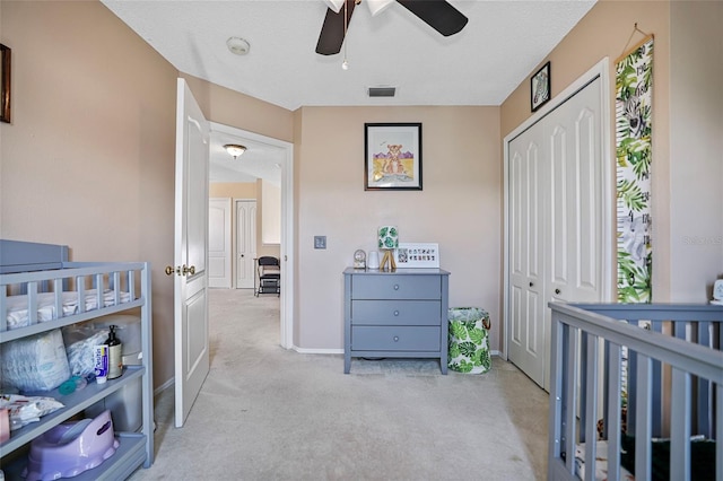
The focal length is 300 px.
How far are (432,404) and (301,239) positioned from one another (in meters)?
1.74

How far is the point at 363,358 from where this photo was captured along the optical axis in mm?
2691

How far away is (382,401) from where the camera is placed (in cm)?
199

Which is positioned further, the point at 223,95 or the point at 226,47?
the point at 223,95

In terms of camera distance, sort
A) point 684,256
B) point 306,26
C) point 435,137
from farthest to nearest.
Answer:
point 435,137, point 306,26, point 684,256

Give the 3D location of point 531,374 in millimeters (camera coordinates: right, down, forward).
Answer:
(1294, 1019, 2279)

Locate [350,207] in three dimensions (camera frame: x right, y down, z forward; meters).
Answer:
(-0.10, -0.32, 2.84)

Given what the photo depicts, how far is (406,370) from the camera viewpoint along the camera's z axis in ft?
8.07

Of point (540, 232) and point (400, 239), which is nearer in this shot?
point (540, 232)

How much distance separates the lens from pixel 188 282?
1.83m

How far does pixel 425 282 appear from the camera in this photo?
2.39 m

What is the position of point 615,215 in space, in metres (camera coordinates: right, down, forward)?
(1.25, -0.13, 1.47)

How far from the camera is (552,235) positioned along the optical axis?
1993 millimetres

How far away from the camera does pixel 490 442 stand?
5.22 ft

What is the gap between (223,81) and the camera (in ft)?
7.91

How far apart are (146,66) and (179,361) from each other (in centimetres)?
188

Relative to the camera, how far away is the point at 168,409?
1.90 metres

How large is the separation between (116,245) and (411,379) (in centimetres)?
218

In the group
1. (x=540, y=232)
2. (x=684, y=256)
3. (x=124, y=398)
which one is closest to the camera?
(x=684, y=256)

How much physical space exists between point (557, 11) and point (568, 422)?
203 cm

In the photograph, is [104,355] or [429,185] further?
[429,185]

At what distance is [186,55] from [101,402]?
216 cm

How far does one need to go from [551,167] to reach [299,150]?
209 cm
